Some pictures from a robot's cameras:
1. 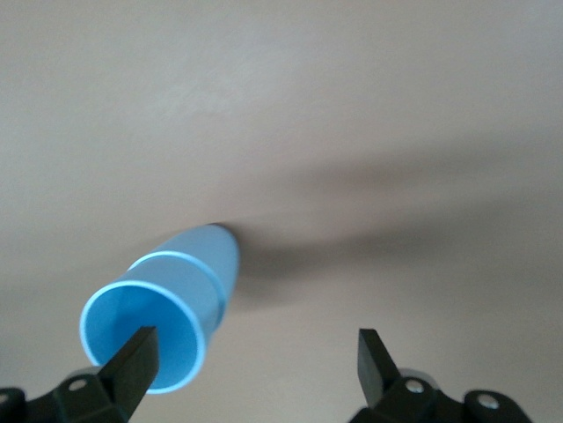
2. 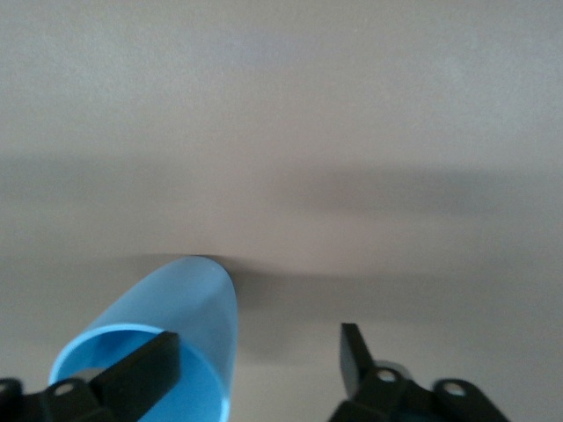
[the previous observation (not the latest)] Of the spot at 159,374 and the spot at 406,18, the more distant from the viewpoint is the spot at 406,18.
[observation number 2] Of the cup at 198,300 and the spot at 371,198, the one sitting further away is the spot at 371,198.
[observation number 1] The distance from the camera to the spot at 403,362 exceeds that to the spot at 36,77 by 50 millimetres.
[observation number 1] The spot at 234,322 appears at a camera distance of 372 millimetres.
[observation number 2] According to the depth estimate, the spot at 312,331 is 253 millimetres from the camera.
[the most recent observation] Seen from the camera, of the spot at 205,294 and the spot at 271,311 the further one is the spot at 271,311.
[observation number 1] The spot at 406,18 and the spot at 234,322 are 335 millimetres apart.
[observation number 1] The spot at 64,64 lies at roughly 313 millimetres from the camera.
